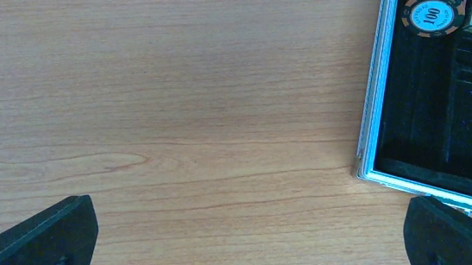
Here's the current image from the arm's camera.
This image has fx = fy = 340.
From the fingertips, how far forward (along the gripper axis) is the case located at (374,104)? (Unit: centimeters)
Something like 12.1 centimeters.

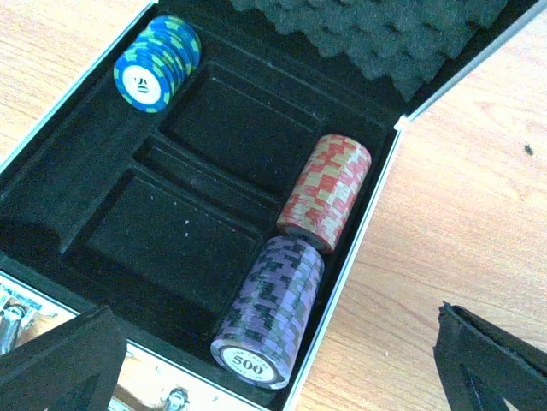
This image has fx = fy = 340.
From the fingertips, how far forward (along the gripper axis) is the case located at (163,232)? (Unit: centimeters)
Something like 11.5 centimeters.

